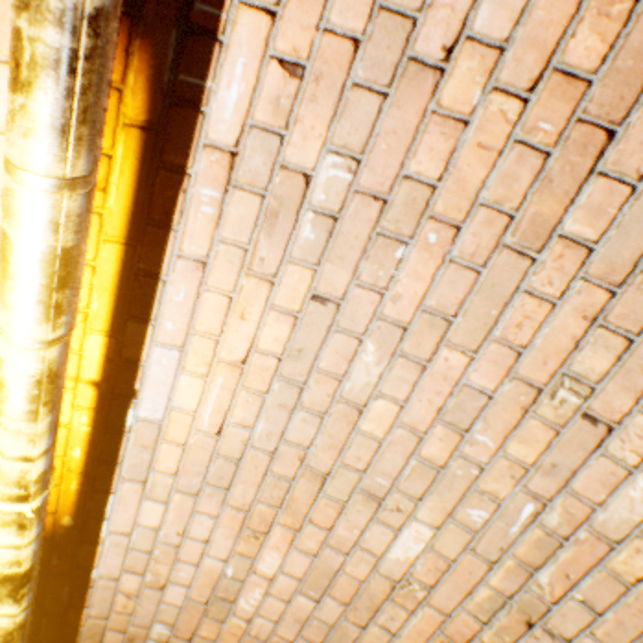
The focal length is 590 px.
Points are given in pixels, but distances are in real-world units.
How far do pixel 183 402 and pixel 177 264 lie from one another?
0.50 metres

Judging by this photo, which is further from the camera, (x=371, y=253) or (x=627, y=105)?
(x=371, y=253)

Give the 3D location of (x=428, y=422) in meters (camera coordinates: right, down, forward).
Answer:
(0.29, 0.28, 1.73)

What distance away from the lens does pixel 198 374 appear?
174 cm

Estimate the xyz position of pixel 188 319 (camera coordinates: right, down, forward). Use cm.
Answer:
(-38, -1, 162)

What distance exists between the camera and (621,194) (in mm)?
1303

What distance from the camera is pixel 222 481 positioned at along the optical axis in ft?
6.61

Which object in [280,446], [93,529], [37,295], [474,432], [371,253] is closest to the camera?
[37,295]

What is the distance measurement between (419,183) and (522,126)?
9.6 inches

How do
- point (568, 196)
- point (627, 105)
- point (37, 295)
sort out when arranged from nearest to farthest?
point (37, 295)
point (627, 105)
point (568, 196)

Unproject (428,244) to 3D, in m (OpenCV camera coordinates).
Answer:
(0.25, -0.19, 1.45)

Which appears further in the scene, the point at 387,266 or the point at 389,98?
the point at 387,266

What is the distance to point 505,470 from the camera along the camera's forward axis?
173 centimetres

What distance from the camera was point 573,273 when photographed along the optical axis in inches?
55.6

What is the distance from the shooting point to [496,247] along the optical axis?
143cm

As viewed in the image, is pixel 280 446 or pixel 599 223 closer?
pixel 599 223

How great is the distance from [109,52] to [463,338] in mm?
1103

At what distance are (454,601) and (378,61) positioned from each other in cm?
168

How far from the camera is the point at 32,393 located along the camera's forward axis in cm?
113

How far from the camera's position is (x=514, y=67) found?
1217mm

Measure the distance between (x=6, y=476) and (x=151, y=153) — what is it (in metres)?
0.79

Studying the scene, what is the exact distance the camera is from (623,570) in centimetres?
171

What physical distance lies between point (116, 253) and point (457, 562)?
4.61 ft
